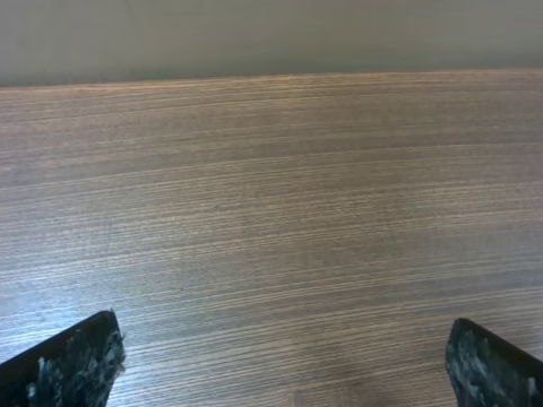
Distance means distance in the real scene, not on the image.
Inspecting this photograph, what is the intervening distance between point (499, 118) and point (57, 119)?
42.0 cm

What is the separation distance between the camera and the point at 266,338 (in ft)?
0.840

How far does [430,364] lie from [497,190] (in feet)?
0.538

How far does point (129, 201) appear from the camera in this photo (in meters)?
0.305

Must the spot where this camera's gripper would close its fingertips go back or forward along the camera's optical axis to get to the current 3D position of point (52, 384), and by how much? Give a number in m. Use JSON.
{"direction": "back", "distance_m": 0.024}

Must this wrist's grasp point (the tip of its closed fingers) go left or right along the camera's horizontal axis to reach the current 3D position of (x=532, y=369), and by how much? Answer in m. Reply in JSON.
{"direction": "right", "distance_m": 0.044}

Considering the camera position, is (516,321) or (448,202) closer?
(516,321)

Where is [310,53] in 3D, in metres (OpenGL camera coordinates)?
(0.039, 0.150, -0.365)

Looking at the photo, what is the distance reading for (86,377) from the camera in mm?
82

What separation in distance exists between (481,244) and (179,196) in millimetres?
250

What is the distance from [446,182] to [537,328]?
0.131 m

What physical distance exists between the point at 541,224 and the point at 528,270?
0.047 metres

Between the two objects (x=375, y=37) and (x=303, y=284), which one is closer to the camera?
(x=303, y=284)

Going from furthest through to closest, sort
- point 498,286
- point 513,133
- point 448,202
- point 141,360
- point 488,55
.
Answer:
1. point 488,55
2. point 513,133
3. point 448,202
4. point 498,286
5. point 141,360

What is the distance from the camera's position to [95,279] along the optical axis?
0.275 meters

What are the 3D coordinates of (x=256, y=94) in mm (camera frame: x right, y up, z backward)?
(-15, 106, -358)

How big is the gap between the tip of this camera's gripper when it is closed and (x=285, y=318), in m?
0.174

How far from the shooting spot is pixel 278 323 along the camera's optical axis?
0.260 metres

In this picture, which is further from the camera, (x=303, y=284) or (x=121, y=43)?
(x=121, y=43)

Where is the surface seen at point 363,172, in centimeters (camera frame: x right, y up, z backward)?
(8.1, 2.7, -31.8)

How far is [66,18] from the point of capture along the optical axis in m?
0.317

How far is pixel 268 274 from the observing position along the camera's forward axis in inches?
10.90

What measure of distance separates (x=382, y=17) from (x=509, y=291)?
0.262m

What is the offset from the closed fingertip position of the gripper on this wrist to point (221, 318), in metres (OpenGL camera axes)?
(-0.039, -0.048, -0.168)

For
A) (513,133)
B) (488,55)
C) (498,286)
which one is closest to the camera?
(498,286)

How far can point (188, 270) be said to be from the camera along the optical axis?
0.278 meters

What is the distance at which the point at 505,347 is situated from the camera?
73 mm
